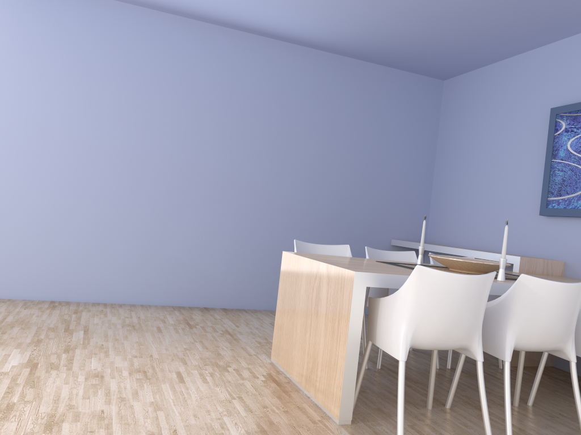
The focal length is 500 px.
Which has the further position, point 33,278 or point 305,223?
point 305,223

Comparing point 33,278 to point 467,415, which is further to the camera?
point 33,278

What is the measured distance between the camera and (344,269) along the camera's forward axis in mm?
2448

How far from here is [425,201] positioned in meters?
5.68

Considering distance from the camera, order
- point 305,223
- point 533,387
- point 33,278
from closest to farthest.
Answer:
point 533,387 < point 33,278 < point 305,223

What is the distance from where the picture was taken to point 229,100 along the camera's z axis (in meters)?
4.86

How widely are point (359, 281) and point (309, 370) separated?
662mm

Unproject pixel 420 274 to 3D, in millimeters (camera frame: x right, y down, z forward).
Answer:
(564, 249, 2178)

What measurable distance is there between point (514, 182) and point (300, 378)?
2.92 m

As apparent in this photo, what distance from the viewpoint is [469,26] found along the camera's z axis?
4200 mm

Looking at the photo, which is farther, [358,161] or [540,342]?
[358,161]

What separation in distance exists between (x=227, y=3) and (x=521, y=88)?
2747 millimetres

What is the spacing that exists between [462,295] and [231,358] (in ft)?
5.31

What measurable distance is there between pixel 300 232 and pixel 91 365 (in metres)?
2.74

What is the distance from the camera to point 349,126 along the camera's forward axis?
5.32 meters

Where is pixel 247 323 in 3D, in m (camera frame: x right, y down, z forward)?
(-0.37, 0.91, 4.34)

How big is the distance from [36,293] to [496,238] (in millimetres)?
4156

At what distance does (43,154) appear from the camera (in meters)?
4.30

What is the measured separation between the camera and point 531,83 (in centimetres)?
451

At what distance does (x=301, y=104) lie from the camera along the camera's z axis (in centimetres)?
512

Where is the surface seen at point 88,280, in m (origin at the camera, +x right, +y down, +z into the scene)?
(-1.79, 0.56, 4.47)

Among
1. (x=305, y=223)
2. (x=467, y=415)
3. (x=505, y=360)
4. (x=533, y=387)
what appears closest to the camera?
(x=505, y=360)

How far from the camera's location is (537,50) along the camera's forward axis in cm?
449
